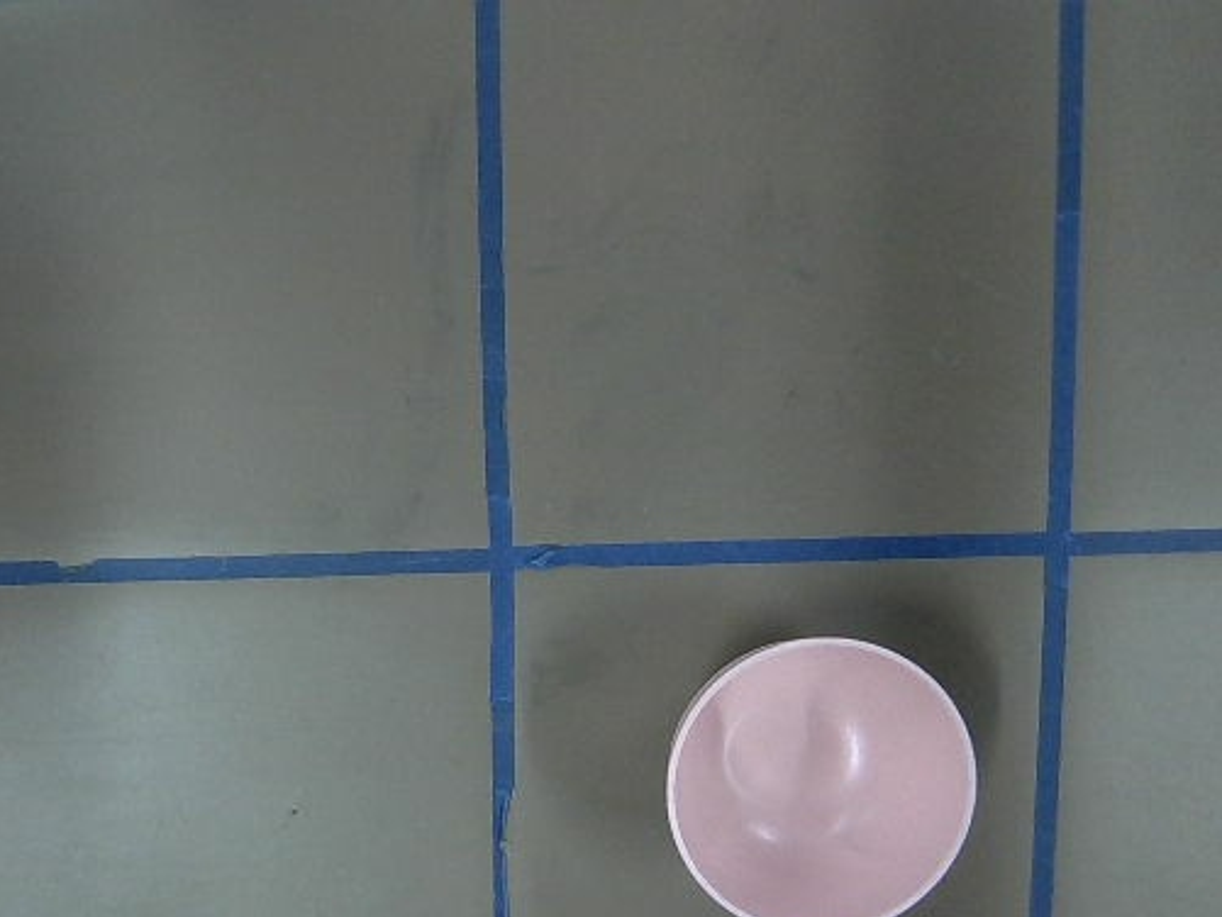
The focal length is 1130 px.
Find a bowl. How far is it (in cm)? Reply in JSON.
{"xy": [820, 779], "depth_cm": 48.8}
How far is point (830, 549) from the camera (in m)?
0.48
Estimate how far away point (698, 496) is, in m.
0.47
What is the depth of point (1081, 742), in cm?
48.9
